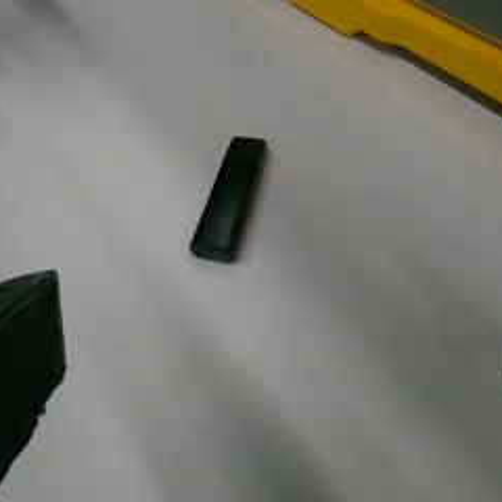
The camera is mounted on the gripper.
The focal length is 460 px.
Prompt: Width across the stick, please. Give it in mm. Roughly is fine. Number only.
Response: 17

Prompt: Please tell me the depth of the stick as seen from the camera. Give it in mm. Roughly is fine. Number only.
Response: 183

